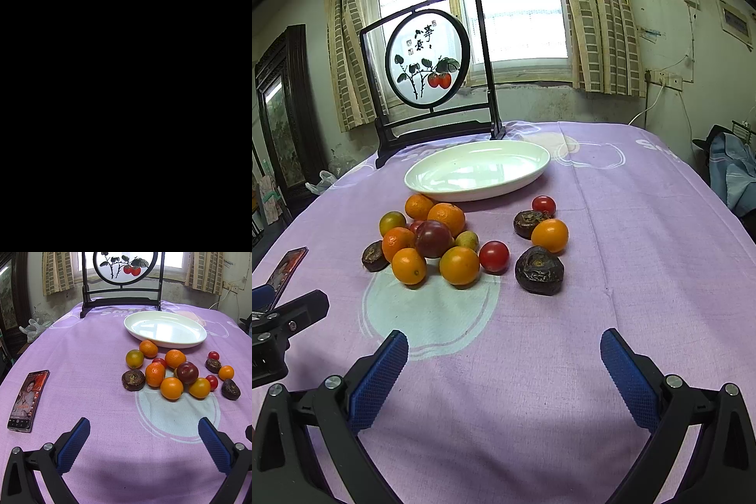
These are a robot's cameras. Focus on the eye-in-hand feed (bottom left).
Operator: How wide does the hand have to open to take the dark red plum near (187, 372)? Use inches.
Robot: 1.5
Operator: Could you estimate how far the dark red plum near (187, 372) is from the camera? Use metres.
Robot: 0.207
